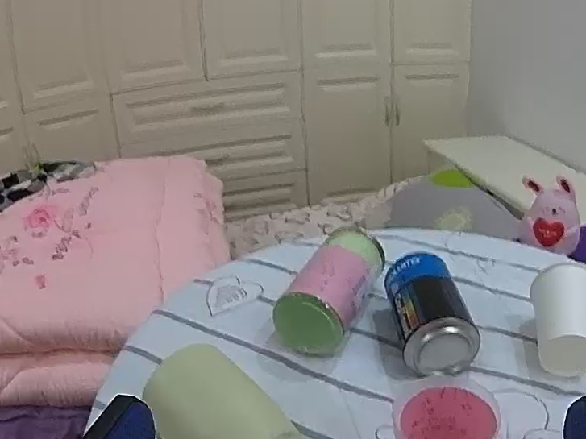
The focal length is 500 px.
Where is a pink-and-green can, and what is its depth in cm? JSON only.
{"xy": [327, 291], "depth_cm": 41.9}
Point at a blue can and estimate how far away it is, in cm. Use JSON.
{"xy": [432, 323], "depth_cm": 38.5}
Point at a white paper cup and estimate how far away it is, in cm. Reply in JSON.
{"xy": [565, 319], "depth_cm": 38.9}
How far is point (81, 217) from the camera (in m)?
1.084
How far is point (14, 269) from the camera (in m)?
0.866
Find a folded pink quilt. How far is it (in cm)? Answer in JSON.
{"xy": [37, 283], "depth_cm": 82.9}
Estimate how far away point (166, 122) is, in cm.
187.0
